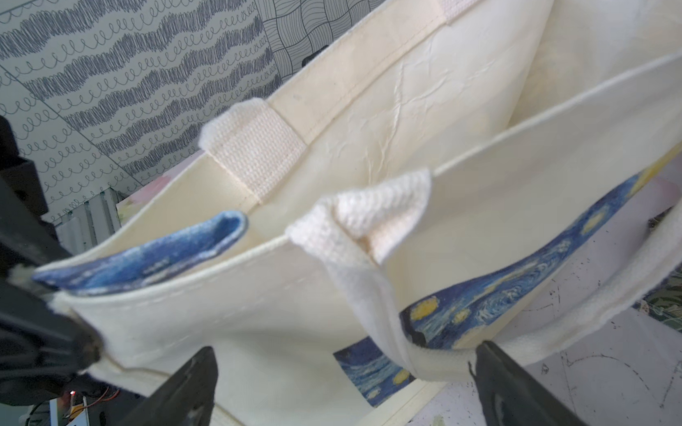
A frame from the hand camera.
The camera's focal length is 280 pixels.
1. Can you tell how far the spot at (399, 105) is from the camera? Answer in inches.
7.6
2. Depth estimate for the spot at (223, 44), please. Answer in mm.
491
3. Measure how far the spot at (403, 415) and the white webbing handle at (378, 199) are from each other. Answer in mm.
293
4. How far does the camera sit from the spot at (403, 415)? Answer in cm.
28.3
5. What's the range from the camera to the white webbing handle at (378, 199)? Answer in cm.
6.7
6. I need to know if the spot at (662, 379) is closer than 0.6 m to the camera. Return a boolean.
True
